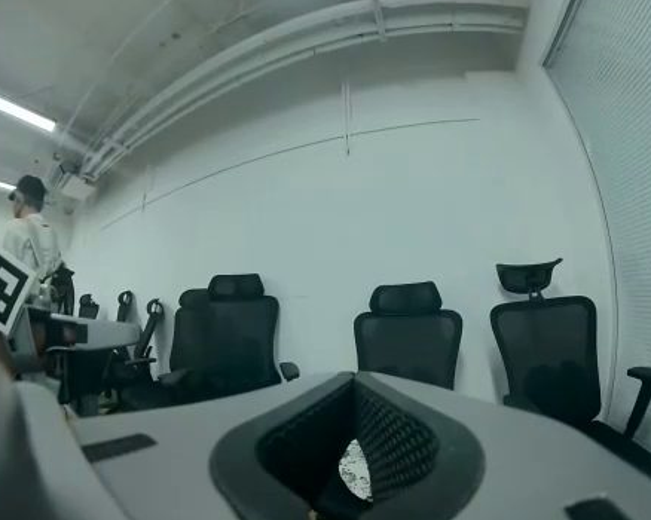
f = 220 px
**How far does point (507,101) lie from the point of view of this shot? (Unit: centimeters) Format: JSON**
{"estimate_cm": 103.5}

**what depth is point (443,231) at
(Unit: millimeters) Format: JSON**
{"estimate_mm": 1116}

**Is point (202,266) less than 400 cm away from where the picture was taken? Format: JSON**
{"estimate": true}

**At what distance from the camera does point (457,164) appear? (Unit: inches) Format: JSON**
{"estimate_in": 44.4}

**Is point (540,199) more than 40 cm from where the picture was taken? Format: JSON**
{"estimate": true}

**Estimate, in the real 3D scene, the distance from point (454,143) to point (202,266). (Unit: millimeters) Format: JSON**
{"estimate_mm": 1993}

